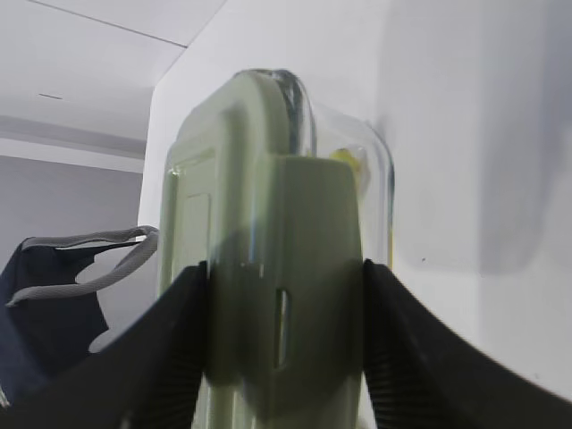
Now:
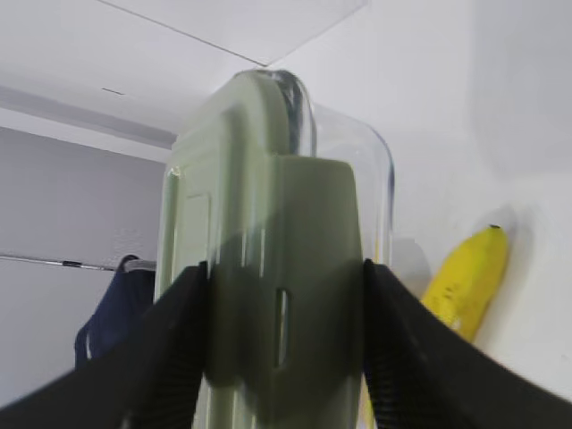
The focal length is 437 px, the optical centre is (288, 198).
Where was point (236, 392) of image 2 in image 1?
moved
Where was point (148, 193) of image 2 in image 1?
[108, 202]
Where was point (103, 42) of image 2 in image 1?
[21, 41]
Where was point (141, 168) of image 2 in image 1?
[98, 177]
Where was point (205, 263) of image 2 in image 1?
on the gripper
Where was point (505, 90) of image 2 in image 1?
[363, 15]
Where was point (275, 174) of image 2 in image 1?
moved
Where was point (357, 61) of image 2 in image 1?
[254, 22]
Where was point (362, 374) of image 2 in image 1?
on the gripper
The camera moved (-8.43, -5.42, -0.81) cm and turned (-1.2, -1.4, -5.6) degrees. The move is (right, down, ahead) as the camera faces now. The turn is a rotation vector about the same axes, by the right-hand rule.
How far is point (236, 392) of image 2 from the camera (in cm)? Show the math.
In image 1: it moved, so can't triangulate
Depth by eye ~ 10.5 cm
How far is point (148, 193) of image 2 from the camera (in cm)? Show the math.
In image 1: (108, 202)
Lens distortion: small
Corrected for the turn = (108, 202) rotated by (1.2, 1.4, 5.6) degrees = (121, 176)
Parallax in x = 121 - 148 = -27 px
Pixels from centre = 121 - 288 = -167 px
Depth = (focal length * move right - pixels from centre * move ahead) / parallax = (437 * (-8.43) - (-167) * (-0.81)) / (-27) = (-3683.91 - 135.27) / (-27) = -3819.18 / (-27) = 141.5 cm
